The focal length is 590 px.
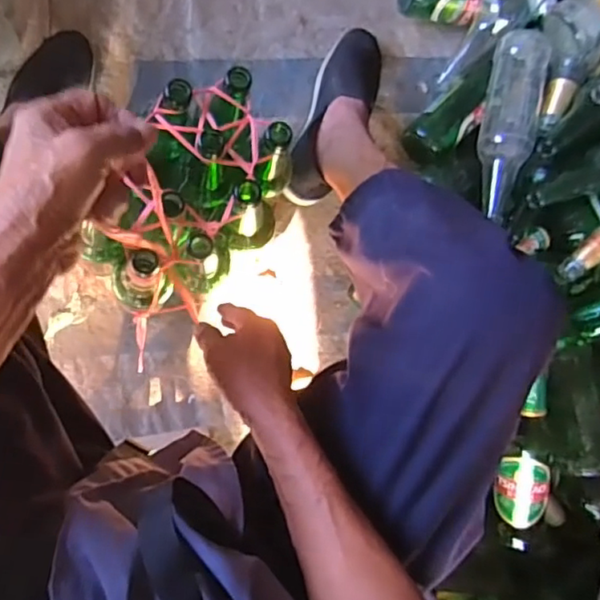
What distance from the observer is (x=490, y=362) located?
43.6cm

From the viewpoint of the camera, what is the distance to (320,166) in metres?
0.773

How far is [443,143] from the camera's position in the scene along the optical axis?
84.9cm

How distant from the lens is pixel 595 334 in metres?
0.800

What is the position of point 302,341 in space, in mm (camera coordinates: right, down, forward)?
(2, 58, 824)

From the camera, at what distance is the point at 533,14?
84.6 cm

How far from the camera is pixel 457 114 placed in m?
0.856

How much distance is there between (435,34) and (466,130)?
0.168 m

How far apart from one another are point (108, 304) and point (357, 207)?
354 millimetres

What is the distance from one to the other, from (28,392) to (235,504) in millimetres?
174

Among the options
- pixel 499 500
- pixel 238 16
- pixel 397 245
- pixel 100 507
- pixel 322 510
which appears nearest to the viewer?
pixel 100 507

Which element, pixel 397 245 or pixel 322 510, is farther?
pixel 397 245

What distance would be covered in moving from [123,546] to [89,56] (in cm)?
63.4

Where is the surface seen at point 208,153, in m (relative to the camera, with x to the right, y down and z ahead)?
(-0.089, -0.142, 0.567)

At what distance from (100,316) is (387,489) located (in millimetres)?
475

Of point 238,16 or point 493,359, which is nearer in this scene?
point 493,359

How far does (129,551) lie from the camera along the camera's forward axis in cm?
34.6

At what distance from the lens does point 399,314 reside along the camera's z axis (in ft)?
1.647

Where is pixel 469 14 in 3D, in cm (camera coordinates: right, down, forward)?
(23.8, -40.4, 86.8)

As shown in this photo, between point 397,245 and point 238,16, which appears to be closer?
point 397,245

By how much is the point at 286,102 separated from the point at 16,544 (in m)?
0.674

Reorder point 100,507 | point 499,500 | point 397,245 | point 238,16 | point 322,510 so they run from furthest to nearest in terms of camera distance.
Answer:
1. point 238,16
2. point 499,500
3. point 397,245
4. point 322,510
5. point 100,507

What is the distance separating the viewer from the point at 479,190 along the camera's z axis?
2.677ft
